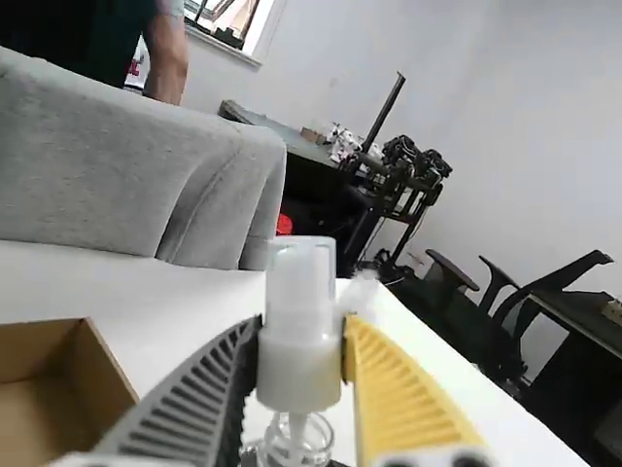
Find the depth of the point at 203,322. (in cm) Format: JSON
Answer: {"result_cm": 48}
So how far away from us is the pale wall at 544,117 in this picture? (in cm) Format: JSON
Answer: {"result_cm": 248}
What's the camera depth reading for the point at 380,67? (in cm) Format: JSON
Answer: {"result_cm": 299}
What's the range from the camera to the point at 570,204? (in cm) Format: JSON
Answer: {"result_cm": 231}
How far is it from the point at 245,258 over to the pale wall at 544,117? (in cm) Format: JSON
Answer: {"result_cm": 243}
